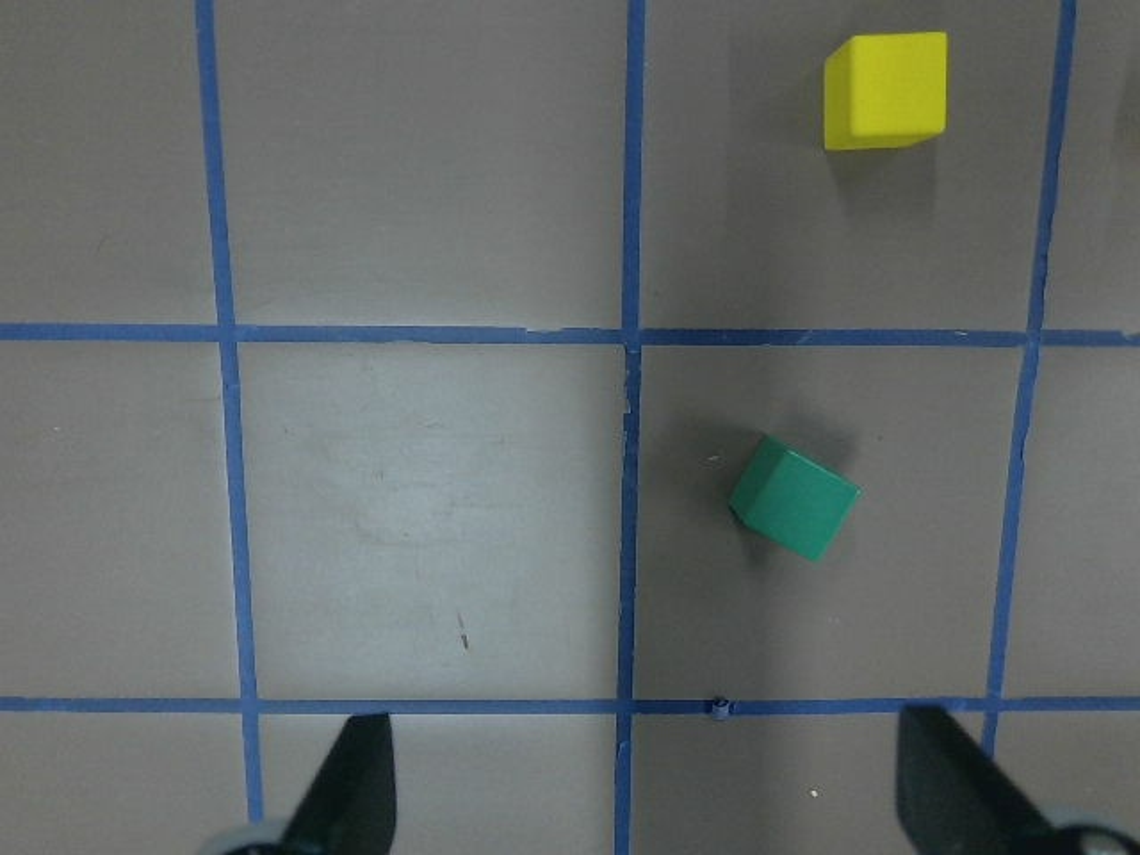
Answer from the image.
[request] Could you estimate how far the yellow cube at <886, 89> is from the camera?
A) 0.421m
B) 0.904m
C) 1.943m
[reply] A)
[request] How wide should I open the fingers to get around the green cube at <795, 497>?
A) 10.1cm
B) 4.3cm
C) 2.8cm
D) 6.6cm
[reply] D)
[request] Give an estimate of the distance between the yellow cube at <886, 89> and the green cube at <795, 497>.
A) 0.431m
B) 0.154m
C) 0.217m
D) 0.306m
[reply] C)
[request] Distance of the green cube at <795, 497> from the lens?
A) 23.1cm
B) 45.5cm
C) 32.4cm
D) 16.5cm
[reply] B)
